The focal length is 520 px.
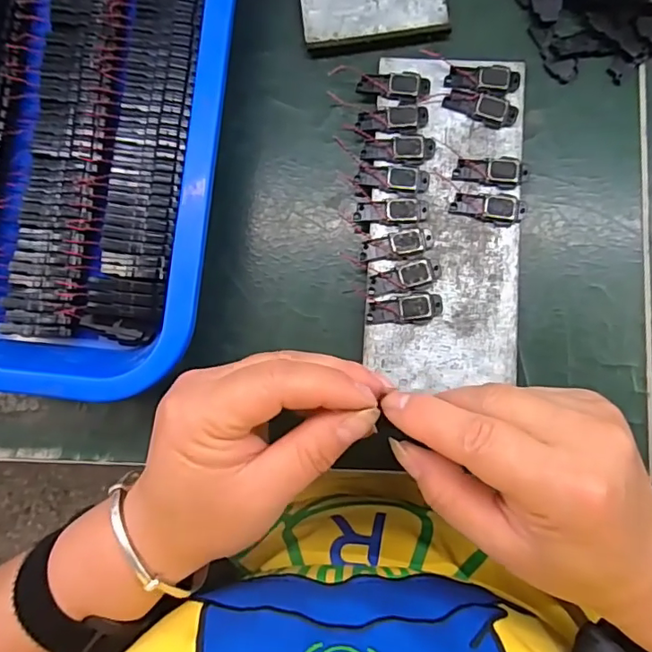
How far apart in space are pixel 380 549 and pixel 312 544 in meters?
0.04

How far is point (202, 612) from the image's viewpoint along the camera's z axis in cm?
23.1

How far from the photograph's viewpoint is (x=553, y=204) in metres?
0.28

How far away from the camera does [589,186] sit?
28.1cm

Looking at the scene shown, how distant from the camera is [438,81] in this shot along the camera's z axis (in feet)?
0.94

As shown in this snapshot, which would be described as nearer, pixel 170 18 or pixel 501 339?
pixel 501 339

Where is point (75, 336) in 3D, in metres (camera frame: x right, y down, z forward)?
(-0.133, 0.006, 0.287)

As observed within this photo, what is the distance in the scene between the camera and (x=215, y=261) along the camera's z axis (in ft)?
0.96

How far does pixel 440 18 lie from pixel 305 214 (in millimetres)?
131

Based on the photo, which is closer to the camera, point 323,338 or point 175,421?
point 175,421

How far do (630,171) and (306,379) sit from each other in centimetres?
21.8

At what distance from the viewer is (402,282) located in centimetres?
27.1

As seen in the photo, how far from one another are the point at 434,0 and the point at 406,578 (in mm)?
310

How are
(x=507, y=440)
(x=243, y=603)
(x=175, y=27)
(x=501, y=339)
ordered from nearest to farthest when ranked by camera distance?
(x=507, y=440) < (x=243, y=603) < (x=501, y=339) < (x=175, y=27)

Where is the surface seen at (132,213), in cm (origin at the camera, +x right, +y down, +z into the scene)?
(-10.1, -5.9, 28.3)

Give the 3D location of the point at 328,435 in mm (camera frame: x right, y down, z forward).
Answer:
(1, 43, 204)

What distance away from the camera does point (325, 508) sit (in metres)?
0.34

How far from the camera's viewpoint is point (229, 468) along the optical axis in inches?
7.84

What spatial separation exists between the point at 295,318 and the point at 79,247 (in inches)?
4.73

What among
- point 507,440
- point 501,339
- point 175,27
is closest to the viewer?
point 507,440

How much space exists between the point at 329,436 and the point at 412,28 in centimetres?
23.0

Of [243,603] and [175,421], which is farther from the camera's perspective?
[243,603]

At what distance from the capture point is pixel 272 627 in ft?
0.73
